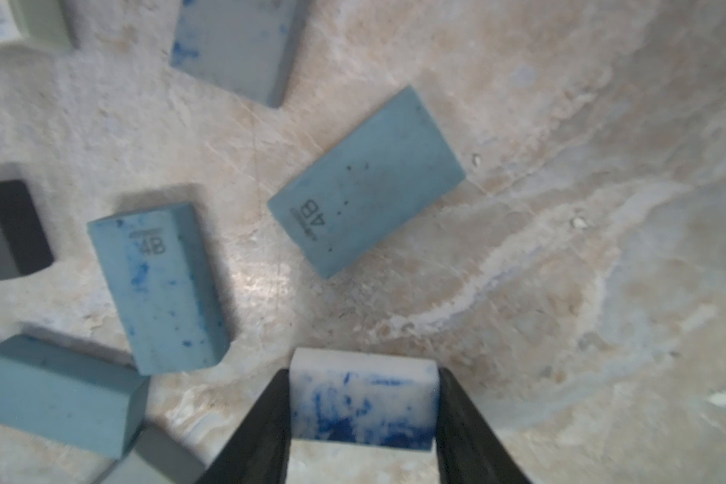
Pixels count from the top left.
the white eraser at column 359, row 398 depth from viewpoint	3.4 in
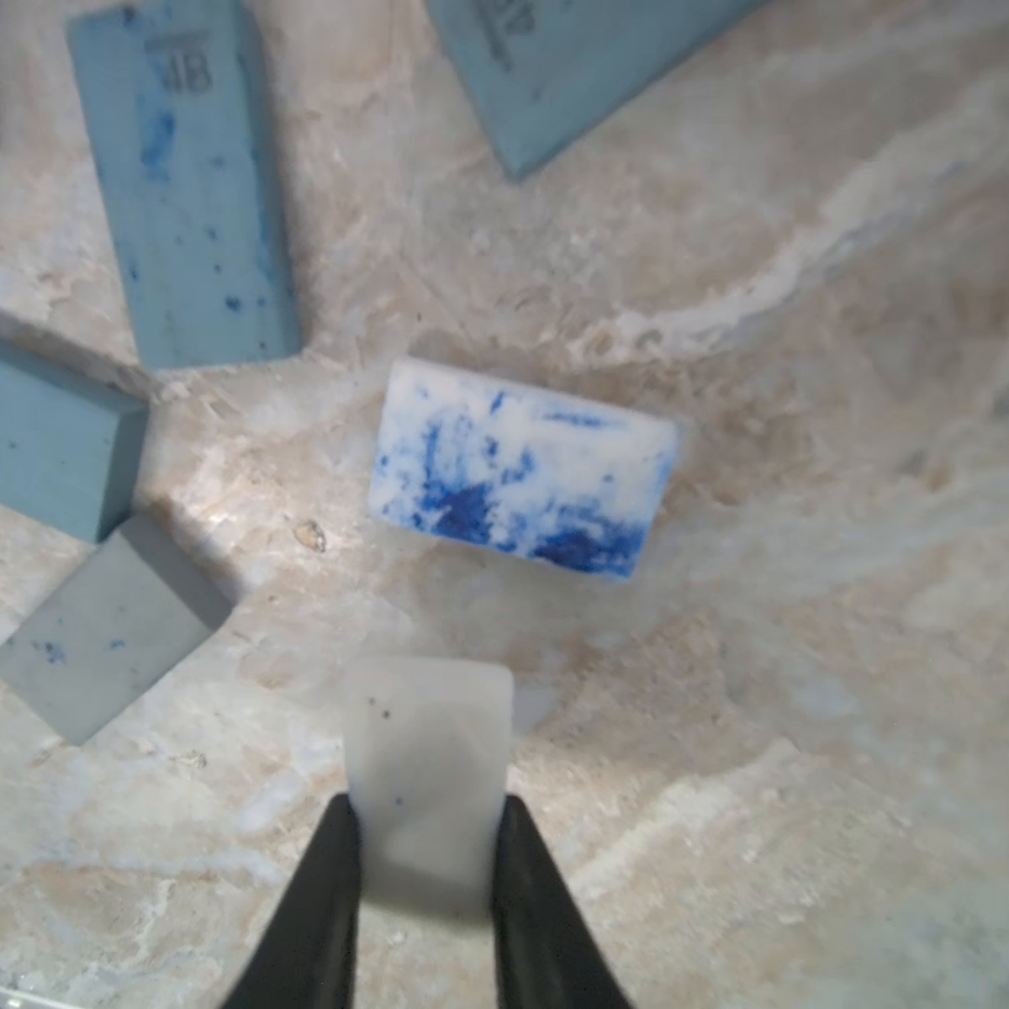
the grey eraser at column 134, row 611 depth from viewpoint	4.1 in
